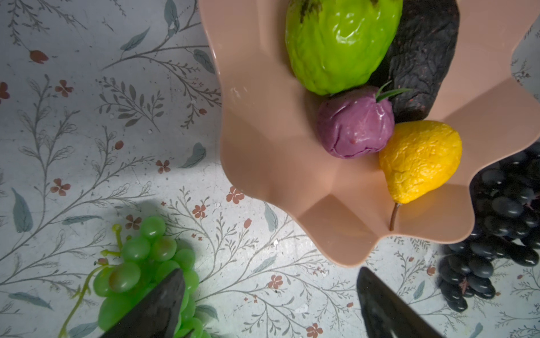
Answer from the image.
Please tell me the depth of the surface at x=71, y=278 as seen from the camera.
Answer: about 0.169 m
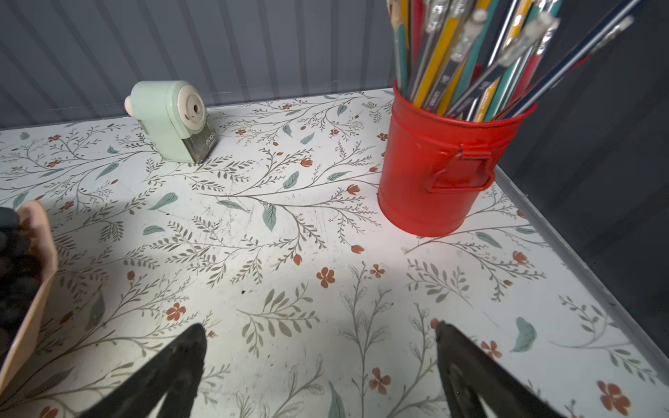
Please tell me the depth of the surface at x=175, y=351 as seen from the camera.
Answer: about 0.078 m
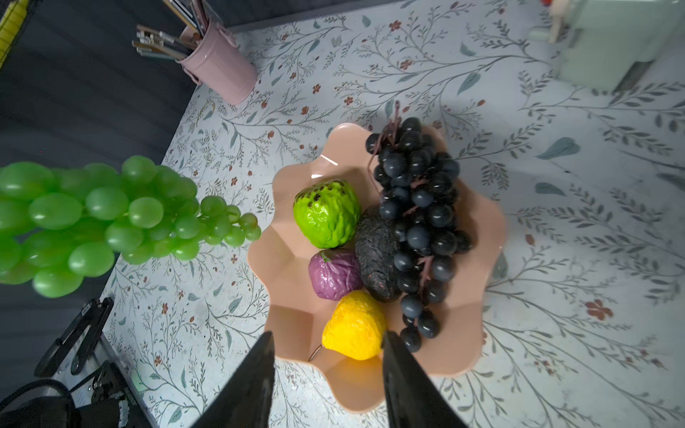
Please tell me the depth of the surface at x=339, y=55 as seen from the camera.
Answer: about 0.402 m
